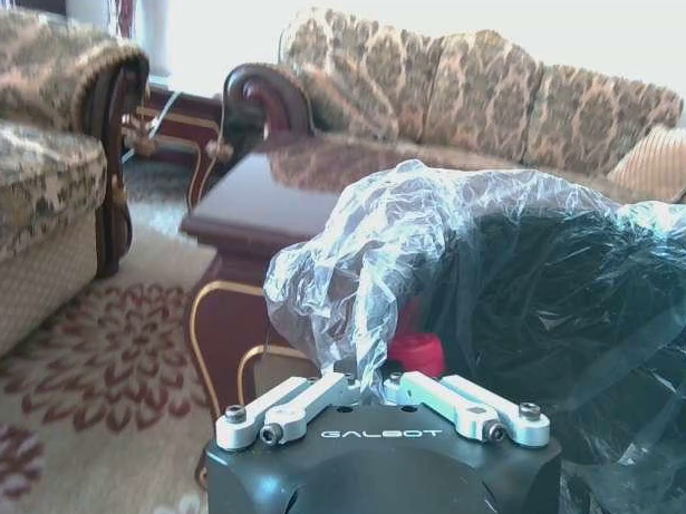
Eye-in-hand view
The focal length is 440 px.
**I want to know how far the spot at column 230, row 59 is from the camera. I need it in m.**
2.32 meters

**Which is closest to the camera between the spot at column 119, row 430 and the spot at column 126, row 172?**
The spot at column 119, row 430

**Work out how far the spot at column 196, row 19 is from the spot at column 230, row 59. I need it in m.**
0.25 meters

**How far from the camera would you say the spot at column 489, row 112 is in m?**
2.18 meters

